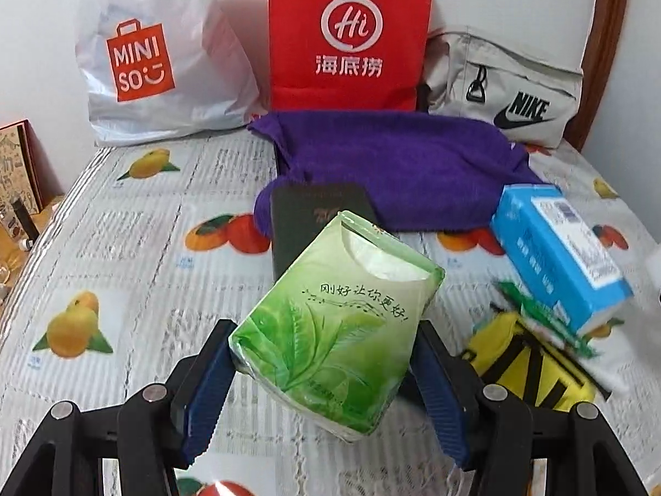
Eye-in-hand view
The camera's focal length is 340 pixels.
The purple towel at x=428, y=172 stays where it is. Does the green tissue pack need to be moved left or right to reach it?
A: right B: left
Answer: A
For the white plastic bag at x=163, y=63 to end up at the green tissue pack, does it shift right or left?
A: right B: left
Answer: A
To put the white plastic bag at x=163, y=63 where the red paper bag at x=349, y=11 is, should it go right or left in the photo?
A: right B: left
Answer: A
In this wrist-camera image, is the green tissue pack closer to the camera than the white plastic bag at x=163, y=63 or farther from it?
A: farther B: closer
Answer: B
